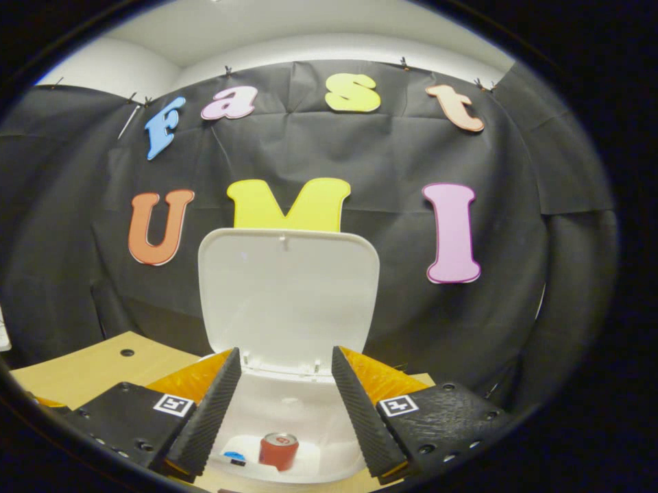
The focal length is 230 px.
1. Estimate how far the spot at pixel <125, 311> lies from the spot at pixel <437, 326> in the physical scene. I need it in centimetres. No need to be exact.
112 centimeters
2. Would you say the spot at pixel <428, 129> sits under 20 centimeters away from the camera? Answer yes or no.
no
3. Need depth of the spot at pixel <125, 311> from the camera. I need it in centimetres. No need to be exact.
56 centimeters
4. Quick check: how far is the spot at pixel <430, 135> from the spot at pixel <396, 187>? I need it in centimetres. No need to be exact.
26 centimeters
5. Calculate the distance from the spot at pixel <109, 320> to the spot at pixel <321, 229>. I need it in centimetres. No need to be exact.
102 centimeters
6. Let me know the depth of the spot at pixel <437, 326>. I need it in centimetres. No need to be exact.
52 centimeters
